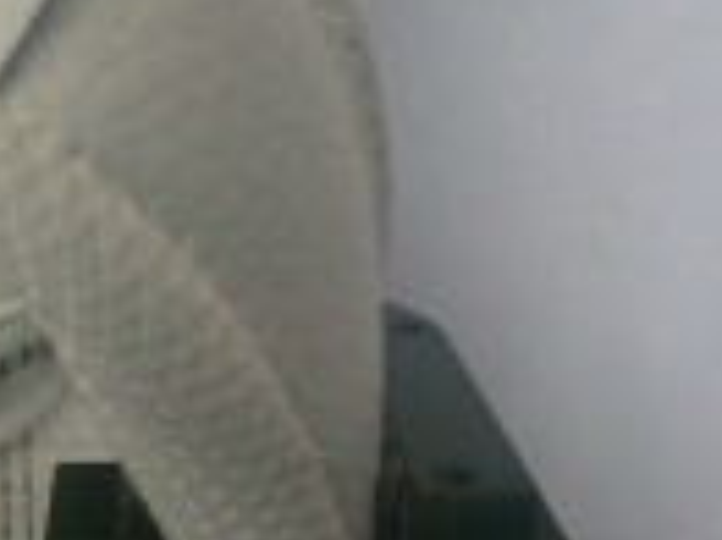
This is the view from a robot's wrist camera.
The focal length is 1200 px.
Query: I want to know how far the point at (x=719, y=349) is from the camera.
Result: about 176 millimeters
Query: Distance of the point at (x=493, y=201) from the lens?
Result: about 187 millimeters
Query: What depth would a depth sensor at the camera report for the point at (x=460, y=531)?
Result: about 81 millimeters
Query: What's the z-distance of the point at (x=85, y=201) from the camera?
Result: about 64 millimeters
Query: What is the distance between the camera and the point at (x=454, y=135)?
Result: about 189 millimeters
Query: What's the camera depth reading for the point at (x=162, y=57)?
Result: about 66 millimeters
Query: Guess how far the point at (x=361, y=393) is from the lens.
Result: about 81 millimeters
